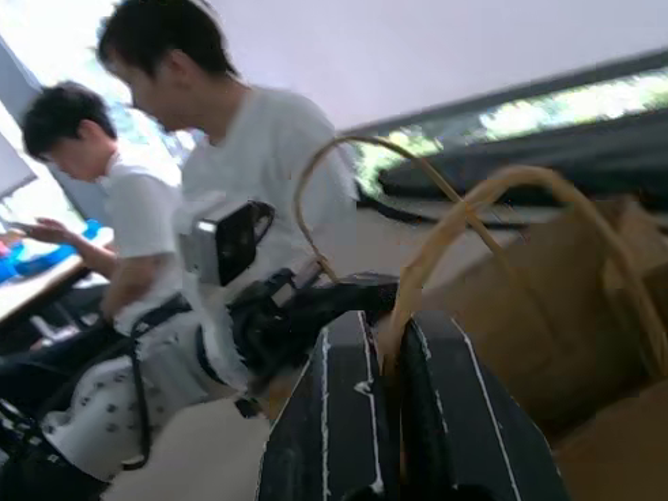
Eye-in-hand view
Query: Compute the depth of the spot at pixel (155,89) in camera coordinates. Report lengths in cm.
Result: about 91.2 centimetres
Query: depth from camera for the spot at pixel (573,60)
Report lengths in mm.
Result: about 836 millimetres
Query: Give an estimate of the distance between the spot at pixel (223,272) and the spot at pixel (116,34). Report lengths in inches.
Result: about 29.4 inches
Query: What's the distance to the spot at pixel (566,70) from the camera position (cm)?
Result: about 85.2 centimetres
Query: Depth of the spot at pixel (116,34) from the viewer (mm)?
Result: about 891 millimetres
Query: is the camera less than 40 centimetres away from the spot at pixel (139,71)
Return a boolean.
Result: false
